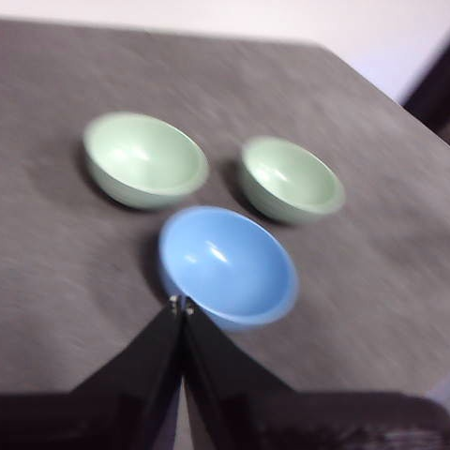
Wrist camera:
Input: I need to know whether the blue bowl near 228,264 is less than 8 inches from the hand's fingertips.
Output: No.
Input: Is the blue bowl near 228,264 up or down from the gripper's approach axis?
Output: Down.
